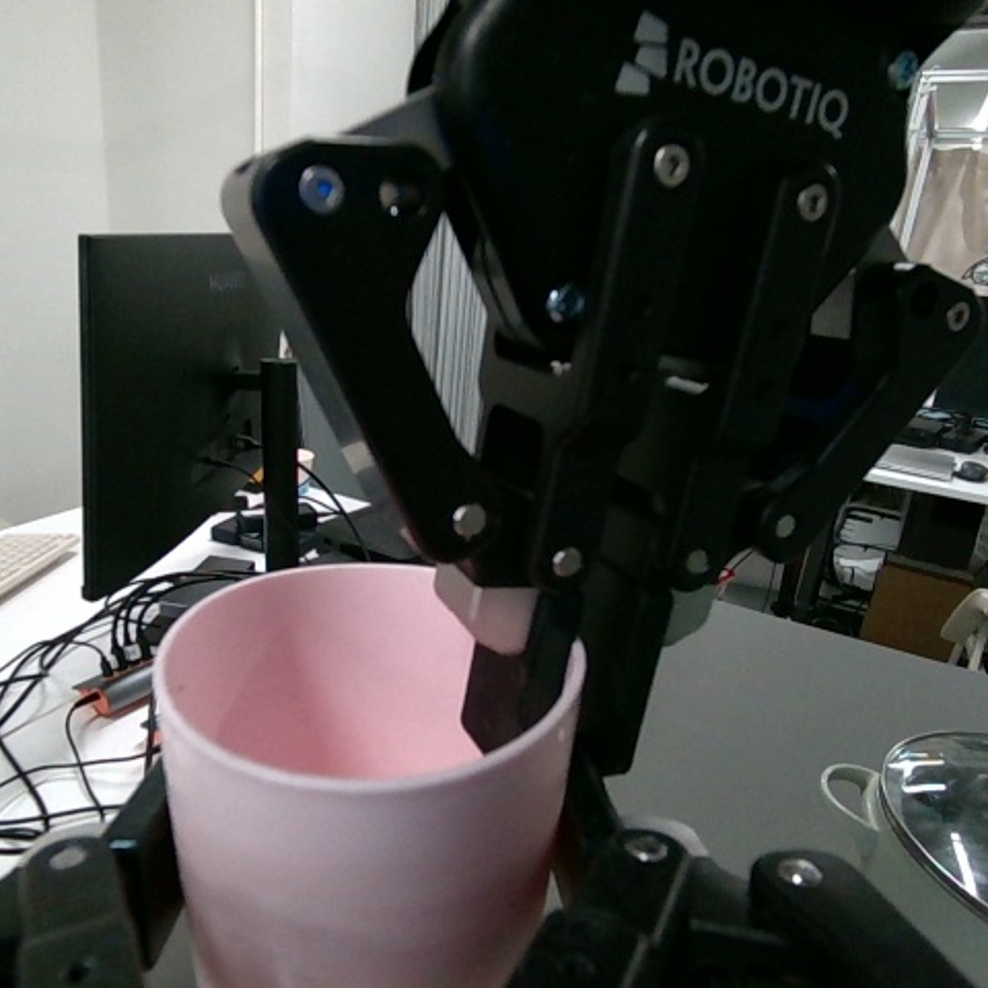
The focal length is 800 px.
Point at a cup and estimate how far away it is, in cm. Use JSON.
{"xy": [365, 824], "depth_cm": 9.6}
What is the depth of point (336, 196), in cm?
9.7
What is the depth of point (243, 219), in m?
0.098
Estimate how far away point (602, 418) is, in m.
0.111
